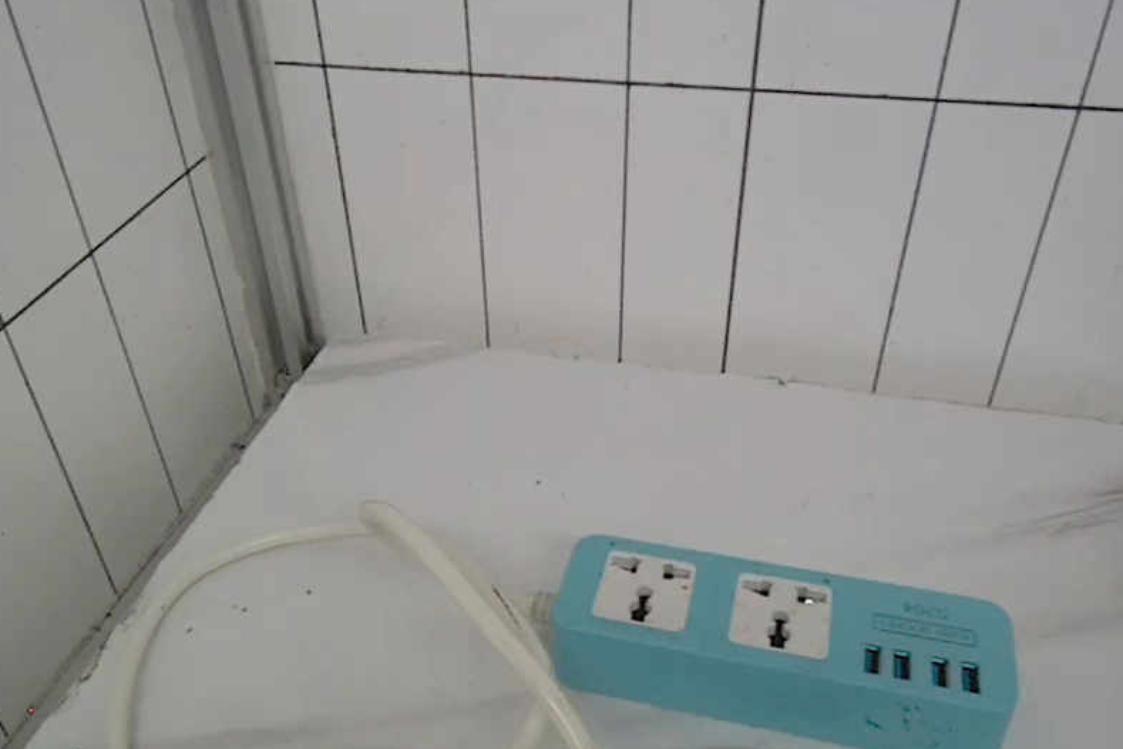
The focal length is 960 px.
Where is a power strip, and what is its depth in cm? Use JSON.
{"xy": [881, 667], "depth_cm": 31.9}
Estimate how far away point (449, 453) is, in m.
0.458
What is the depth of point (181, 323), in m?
0.494
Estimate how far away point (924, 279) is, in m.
0.450
